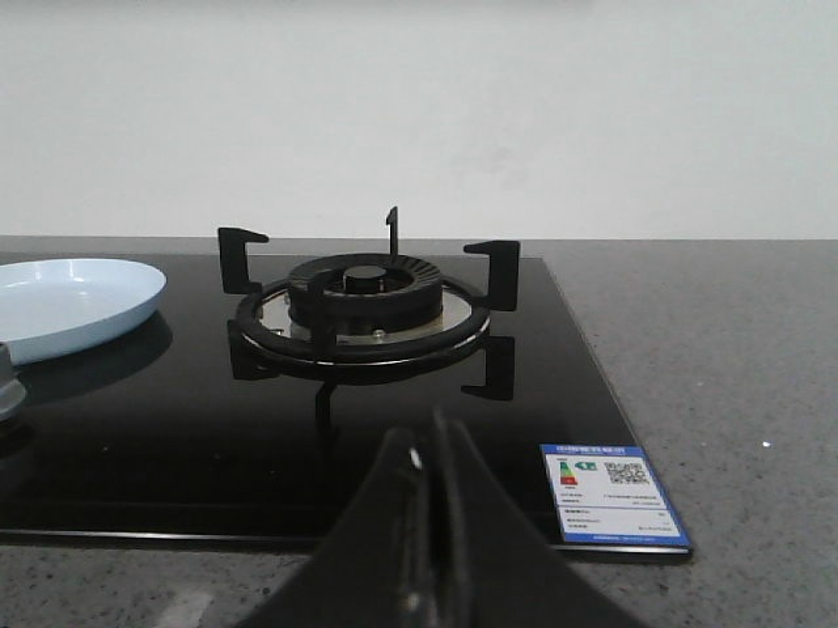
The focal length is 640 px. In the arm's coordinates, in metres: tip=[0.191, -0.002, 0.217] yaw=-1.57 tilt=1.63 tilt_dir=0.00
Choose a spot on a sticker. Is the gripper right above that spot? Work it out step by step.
Sticker: at (613, 495)
Spot straight below the gripper: below the picture
Error right in the picture ≈ 0.073 m
Error up in the picture ≈ 0.129 m
Picture right, in the arm's axes = (cos(yaw), sin(yaw)) = (cos(-1.57), sin(-1.57)) = (0.001, -1.000)
Picture up, in the arm's axes = (-sin(yaw), cos(yaw)) = (1.000, 0.001)
Move = error right * picture right + error up * picture up = 0.073 * (0.001, -1.000) + 0.129 * (1.000, 0.001) = (0.129, -0.073) m
New position = tip + move = (0.191, -0.002) + (0.129, -0.073) = (0.320, -0.075) m
Distance to move = sqrt(0.129^2 + (-0.073)^2) = 0.148 m
Lined up (within 0.02 m)? 0.148 >= 0.02, so no
